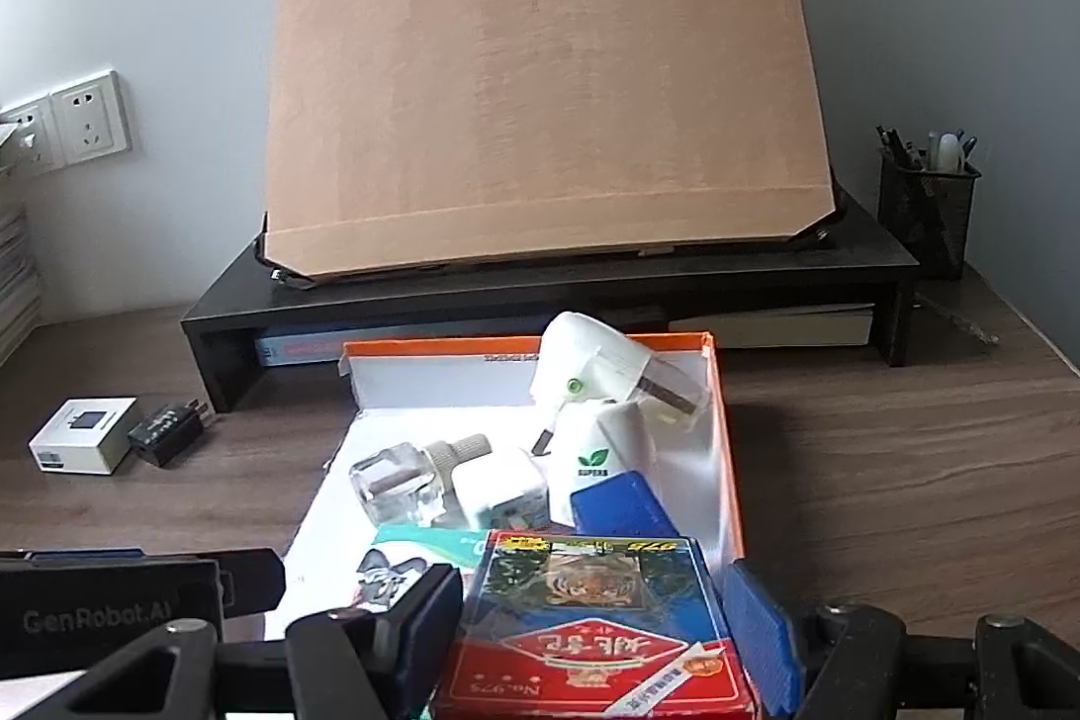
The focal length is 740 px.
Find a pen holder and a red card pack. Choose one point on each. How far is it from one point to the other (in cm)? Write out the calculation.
Pen holder: pixel (922, 209), depth ≈ 55.9 cm
Red card pack: pixel (592, 660), depth ≈ 11.5 cm
Offset in the image plane ≈ 34.4 cm
Depth offset = 55.9 - 11.5 = 44.4 cm
Total distance = √(offset in the image plane² + depth offset²) = √(34.4² + 44.4²) = 56.2 cm
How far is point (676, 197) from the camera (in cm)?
45.2
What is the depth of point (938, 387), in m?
0.453
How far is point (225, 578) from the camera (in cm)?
15.8
